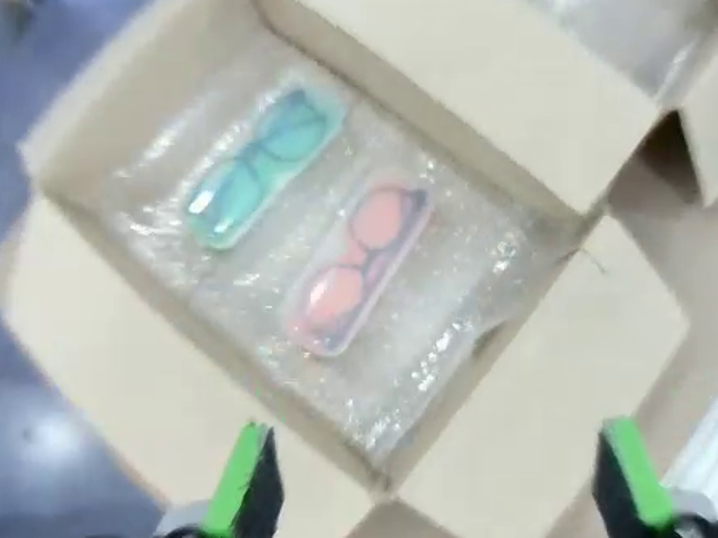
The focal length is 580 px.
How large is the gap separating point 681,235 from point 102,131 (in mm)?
519

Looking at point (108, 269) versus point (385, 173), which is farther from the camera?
point (385, 173)

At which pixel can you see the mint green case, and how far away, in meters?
(261, 166), 0.478 meters

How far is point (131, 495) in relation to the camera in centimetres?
132.7

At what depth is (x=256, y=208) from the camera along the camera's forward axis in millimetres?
482

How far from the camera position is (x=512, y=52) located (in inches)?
16.60

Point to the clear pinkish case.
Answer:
(359, 263)

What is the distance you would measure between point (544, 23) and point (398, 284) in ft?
0.803

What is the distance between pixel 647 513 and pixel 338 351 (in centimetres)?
37.3

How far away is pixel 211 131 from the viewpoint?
50.9 cm

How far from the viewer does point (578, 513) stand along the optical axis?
430 millimetres

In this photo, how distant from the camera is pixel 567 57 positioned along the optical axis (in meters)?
0.415

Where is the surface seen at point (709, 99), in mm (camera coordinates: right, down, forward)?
(290, -145, 413)

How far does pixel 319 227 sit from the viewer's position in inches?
19.19

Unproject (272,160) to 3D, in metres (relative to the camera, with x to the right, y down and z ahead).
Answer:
(-0.073, -0.090, 0.480)

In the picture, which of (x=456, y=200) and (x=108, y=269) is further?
(x=456, y=200)

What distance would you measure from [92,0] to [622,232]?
1.857 meters

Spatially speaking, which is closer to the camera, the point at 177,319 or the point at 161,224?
the point at 177,319

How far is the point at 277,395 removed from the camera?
42.6cm
